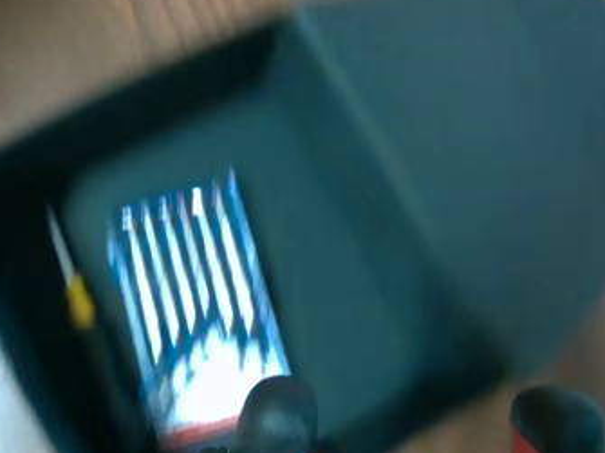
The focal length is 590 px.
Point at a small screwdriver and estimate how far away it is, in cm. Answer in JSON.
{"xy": [116, 390], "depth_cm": 30.6}
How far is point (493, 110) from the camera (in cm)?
32.1
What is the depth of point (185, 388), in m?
0.309
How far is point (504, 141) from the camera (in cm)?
31.6
